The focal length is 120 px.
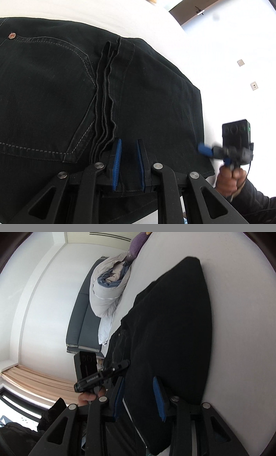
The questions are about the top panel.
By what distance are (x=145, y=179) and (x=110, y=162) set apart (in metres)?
0.03

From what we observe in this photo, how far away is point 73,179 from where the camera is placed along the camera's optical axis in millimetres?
62

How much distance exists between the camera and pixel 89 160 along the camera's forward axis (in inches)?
4.00

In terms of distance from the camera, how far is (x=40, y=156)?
0.07 meters

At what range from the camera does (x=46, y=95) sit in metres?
0.09

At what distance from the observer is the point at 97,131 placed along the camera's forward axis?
0.383 feet

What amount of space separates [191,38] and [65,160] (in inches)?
81.02

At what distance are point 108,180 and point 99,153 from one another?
47 millimetres

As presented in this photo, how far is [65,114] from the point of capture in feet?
0.33

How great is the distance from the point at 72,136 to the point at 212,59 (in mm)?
1633

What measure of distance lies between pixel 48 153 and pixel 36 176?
0.03 m

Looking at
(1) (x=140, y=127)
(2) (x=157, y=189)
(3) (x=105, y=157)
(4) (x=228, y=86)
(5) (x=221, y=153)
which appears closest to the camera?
(2) (x=157, y=189)

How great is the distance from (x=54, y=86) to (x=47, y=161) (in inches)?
2.79

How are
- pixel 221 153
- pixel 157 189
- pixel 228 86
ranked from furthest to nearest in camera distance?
pixel 228 86, pixel 221 153, pixel 157 189

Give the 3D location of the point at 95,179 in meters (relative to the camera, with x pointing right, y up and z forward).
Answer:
(-0.025, -0.041, 0.061)

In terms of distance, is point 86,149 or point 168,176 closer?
point 168,176

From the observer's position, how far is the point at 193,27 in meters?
1.47

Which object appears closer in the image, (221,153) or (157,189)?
(157,189)

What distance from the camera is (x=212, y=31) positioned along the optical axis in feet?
3.95

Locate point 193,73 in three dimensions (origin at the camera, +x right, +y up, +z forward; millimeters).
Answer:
(236, 164, 456)

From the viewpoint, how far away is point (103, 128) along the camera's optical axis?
0.12 metres

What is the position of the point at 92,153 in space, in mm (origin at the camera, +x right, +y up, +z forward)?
(-44, -40, 105)

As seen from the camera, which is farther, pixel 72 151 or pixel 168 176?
pixel 72 151
